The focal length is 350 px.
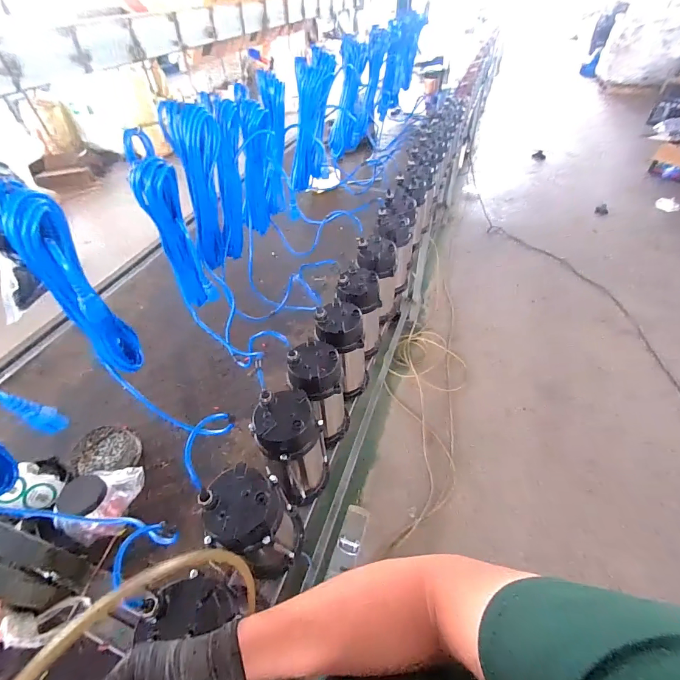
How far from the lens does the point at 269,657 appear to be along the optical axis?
35.4 cm

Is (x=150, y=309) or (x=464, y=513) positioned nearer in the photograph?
(x=150, y=309)

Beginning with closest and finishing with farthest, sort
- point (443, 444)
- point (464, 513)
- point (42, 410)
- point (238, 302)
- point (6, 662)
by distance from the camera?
point (42, 410) < point (6, 662) < point (238, 302) < point (464, 513) < point (443, 444)

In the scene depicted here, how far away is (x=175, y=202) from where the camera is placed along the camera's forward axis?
2.099ft

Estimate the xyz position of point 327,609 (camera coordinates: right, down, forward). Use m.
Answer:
(-0.012, 0.282, 0.366)

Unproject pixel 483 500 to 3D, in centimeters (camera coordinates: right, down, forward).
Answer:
(61.5, 69.1, 150.1)

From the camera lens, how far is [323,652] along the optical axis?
0.351 metres

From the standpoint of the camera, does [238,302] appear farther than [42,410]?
Yes

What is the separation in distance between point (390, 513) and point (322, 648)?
1.302 m

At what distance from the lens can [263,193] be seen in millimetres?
980

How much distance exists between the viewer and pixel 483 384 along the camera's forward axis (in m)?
2.128

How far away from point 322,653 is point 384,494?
1.313 m

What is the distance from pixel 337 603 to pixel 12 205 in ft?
1.926

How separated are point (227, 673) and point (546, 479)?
73.95 inches

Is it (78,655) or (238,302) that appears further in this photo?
(238,302)

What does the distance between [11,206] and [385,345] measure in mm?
1631

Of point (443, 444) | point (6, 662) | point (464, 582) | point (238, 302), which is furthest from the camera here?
point (443, 444)

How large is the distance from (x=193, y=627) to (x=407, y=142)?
171.2 centimetres

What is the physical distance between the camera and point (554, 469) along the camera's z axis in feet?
5.777

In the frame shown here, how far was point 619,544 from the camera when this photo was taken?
150.3 centimetres

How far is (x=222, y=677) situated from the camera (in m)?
0.352

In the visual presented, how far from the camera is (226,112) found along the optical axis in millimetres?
733

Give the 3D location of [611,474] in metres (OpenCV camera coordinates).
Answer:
(1.247, 0.617, 1.603)
